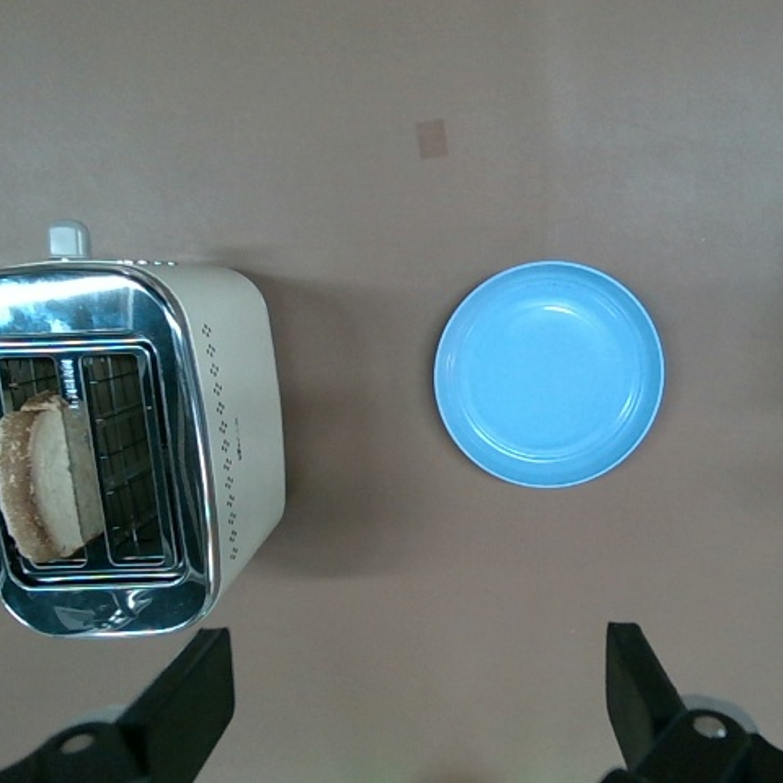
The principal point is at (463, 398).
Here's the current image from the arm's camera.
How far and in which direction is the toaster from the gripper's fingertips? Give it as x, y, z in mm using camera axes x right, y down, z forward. (-179, -92, 222)
